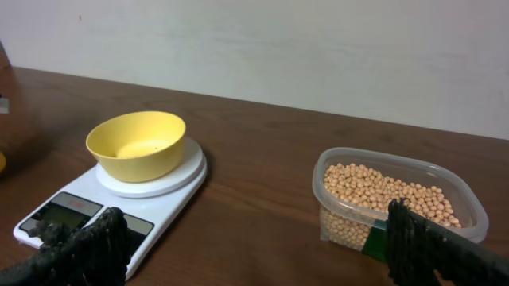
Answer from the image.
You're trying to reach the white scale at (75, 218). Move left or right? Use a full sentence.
Relative to the end effector, the white scale at (75, 218) falls on the left.
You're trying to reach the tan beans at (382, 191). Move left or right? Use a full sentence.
Relative to the end effector, the tan beans at (382, 191) falls on the right.
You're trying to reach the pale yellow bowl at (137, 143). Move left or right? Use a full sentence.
Relative to the end effector, the pale yellow bowl at (137, 143) falls on the left.
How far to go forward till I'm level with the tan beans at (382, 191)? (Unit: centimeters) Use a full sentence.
Along the tool axis, the tan beans at (382, 191) sits beyond the tool tip by 16.1 cm.
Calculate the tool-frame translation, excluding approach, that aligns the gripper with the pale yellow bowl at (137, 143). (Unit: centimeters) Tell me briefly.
Move 16.6 cm to the left and 8.4 cm down.
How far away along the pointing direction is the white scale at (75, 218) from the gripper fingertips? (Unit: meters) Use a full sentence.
For the fingertips to be even with the white scale at (75, 218), the arm must advance 0.154 m.
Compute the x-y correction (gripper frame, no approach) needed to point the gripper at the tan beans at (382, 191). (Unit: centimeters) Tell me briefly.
Move 14.0 cm to the right and 9.4 cm down.
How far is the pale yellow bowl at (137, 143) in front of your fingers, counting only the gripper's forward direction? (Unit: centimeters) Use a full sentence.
Measured along the approach axis, the fingertips are short of the pale yellow bowl at (137, 143) by 26.1 cm.
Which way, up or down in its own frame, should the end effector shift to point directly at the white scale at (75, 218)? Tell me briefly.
It's down.
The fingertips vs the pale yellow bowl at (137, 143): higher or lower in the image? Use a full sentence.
In the image, the fingertips appear lower than the pale yellow bowl at (137, 143).
